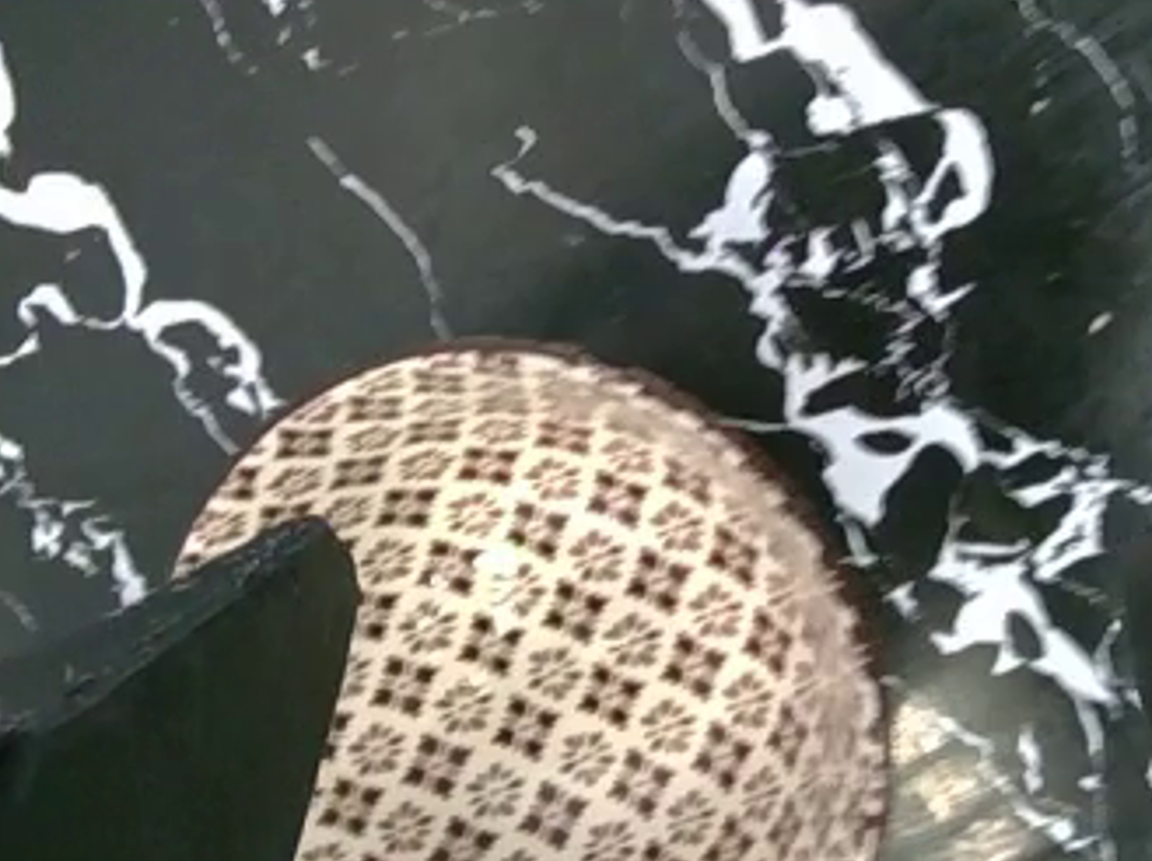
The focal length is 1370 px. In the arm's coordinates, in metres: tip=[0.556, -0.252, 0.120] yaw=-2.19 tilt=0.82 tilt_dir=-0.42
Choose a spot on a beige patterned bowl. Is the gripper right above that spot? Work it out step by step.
Beige patterned bowl: pixel (586, 855)
Spot straight below the gripper: (861, 450)
Gap right in the picture ≈ -0.045 m
Gap up in the picture ≈ -0.073 m
Picture right, in the arm's axes = (cos(yaw), sin(yaw)) = (cos(-2.19), sin(-2.19)) = (-0.580, -0.814)
Picture up, in the arm's axes = (-sin(yaw), cos(yaw)) = (0.814, -0.580)
Move = gap right * picture right + gap up * picture up = -0.045 * (-0.580, -0.814) + (-0.073) * (0.814, -0.580) = (-0.033, 0.079) m
Target = tip + move = (0.556, -0.252) + (-0.033, 0.079) = (0.523, -0.173) m
Length of the move = sqrt((-0.033)^2 + 0.079^2) = 0.086 m
Lined up (within 0.02 m)? 0.086 >= 0.02, so no
